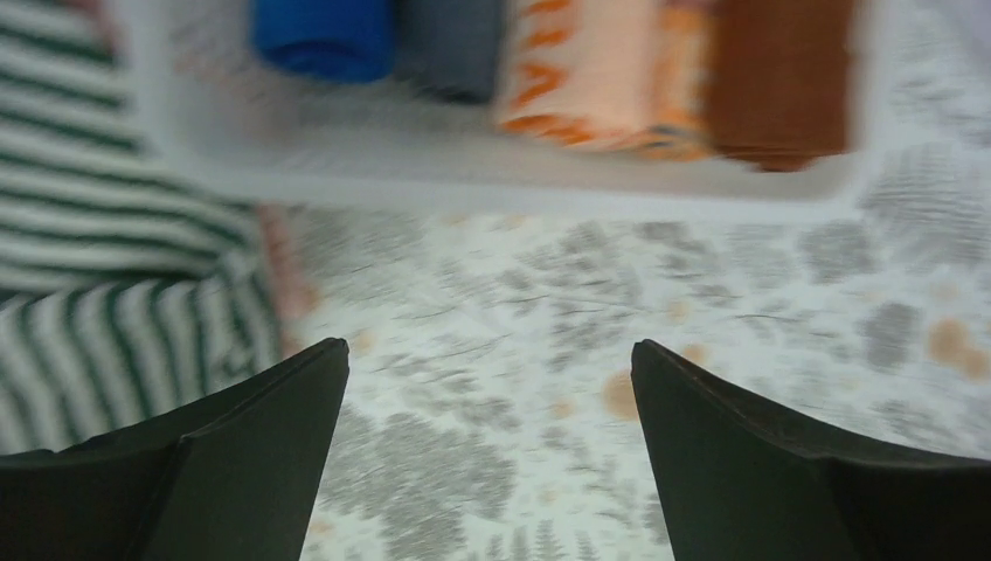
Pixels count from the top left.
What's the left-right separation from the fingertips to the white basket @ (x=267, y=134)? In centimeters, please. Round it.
Left by 13 centimeters

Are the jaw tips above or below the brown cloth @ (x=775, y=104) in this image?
Below

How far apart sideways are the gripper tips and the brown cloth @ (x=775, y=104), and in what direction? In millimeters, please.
Right by 137 millimeters

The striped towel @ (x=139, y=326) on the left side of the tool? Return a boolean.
True

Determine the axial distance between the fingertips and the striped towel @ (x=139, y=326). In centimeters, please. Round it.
6 centimeters

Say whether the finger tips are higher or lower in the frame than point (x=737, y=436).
Higher

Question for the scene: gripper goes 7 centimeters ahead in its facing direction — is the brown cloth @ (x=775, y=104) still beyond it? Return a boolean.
True

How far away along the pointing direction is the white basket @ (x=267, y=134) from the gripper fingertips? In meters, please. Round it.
0.16 meters

